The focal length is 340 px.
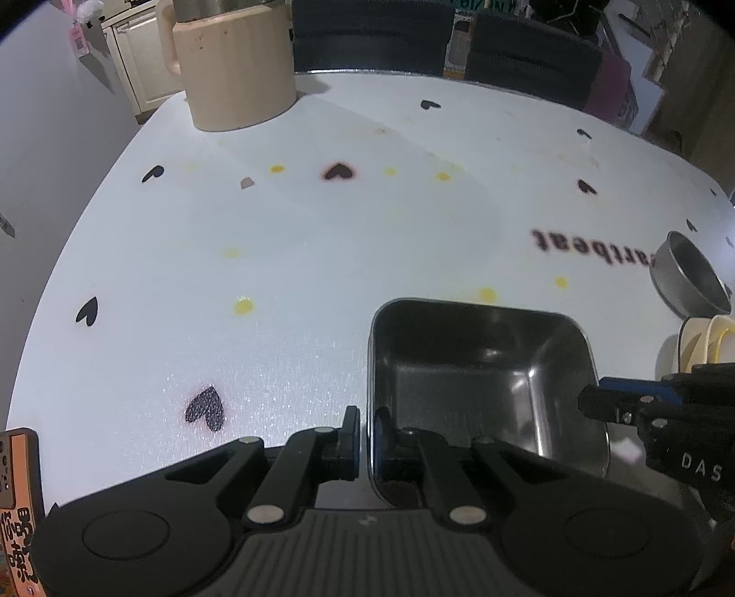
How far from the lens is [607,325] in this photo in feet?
0.814

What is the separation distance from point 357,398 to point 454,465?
0.140m

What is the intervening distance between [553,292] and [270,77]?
0.389 metres

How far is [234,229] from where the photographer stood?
0.275 m

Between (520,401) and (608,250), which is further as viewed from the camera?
(608,250)

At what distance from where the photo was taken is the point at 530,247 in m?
0.279

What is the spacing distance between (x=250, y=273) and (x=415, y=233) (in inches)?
5.49

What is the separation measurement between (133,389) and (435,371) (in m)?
0.218

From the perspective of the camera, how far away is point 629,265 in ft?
0.921

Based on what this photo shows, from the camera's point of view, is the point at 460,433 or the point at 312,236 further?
the point at 312,236

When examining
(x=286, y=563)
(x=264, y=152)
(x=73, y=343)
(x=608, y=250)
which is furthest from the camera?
(x=264, y=152)

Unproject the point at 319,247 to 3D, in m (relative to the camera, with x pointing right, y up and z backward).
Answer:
(-0.038, 0.071, -0.268)

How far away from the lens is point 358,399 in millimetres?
217

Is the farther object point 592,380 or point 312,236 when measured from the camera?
point 312,236

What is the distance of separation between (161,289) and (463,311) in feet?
0.772

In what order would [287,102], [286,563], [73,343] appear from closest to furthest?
1. [286,563]
2. [73,343]
3. [287,102]

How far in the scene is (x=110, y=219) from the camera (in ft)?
0.935

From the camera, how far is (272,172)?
30.9 centimetres

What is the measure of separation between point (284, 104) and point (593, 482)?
472 mm

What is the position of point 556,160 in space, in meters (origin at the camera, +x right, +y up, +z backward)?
(0.244, 0.225, -0.348)

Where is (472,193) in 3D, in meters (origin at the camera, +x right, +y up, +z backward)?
(0.103, 0.139, -0.304)

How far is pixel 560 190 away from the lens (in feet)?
1.049

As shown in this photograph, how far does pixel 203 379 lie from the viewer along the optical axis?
0.218 metres
